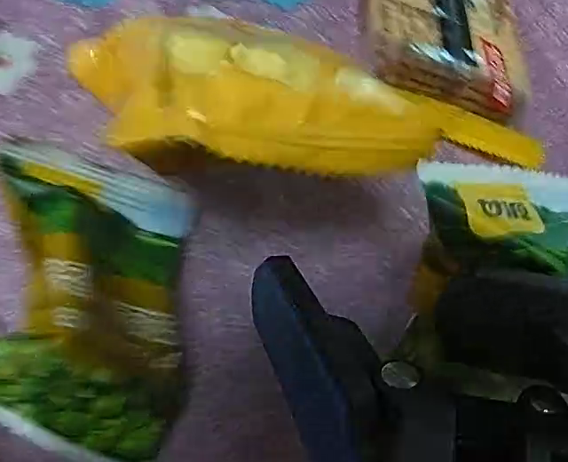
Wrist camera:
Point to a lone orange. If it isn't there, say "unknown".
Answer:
unknown
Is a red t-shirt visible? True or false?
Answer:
false
